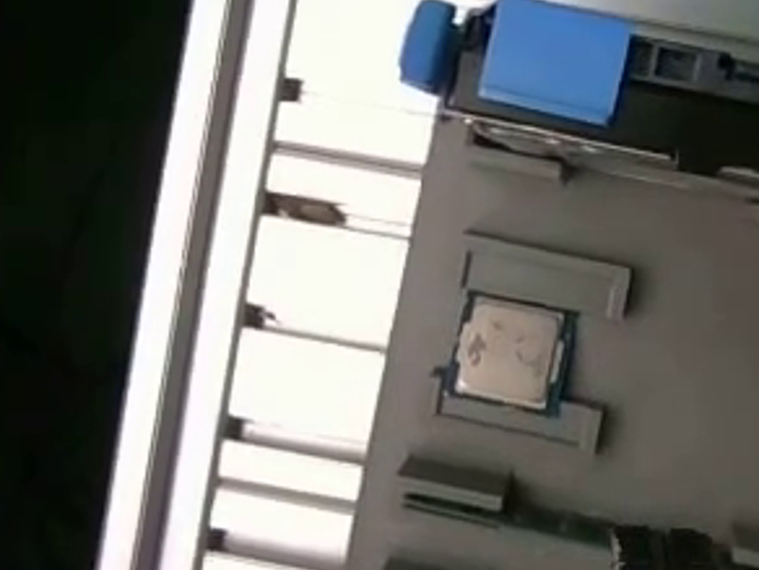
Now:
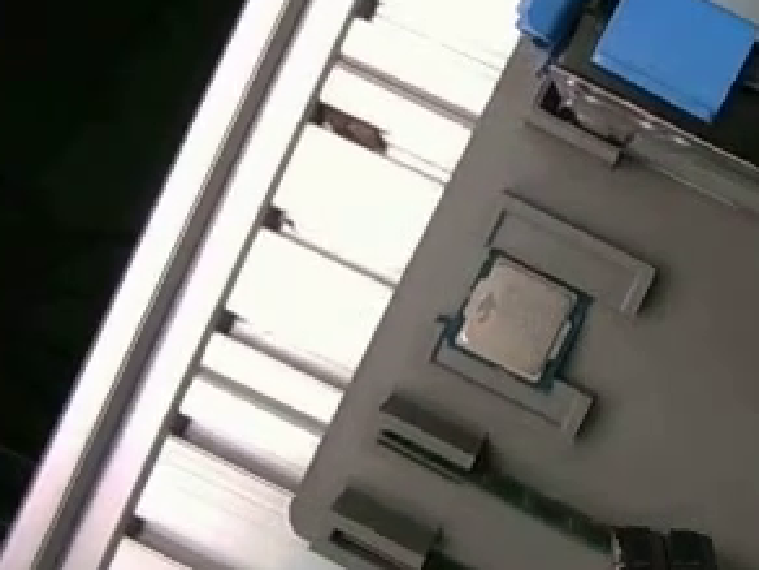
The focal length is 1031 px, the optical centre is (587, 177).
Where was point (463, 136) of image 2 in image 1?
[414, 189]
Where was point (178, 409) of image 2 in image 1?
[209, 524]
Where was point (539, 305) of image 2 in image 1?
[528, 334]
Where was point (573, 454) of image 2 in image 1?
[597, 469]
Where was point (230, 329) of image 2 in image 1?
[239, 433]
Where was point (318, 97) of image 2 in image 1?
[265, 187]
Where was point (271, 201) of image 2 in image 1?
[246, 299]
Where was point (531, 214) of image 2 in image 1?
[497, 248]
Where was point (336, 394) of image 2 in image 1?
[356, 469]
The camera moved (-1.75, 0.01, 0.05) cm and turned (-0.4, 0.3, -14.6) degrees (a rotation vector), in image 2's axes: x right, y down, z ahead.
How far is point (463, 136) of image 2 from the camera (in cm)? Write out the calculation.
In image 1: (414, 189)
Lens distortion: small
With the camera's turn undone = (414, 189) rotated by (0.4, -0.3, 14.6) degrees = (412, 137)
Disparity in x = 412 - 463 = -51 px
Pixels from centre = 412 - 587 = -175 px
Depth = (focal length · move right - pixels from centre · move ahead) / disparity = (1031 · (-1.75) - (-175) · 0.05) / (-51) = (-1804.25 - (-8.75)) / (-51) = -1795.5 / (-51) = 35.2 cm
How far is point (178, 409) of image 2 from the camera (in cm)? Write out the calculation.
In image 1: (209, 524)
Lens distortion: small
With the camera's turn undone = (209, 524) rotated by (0.4, -0.3, 14.6) degrees = (129, 410)
Disparity in x = 129 - 178 = -49 px
Pixels from centre = 129 - 587 = -458 px
Depth = (focal length · move right - pixels from centre · move ahead) / disparity = (1031 · (-1.75) - (-458) · 0.05) / (-49) = (-1804.25 - (-22.9)) / (-49) = -1781.35 / (-49) = 36.4 cm
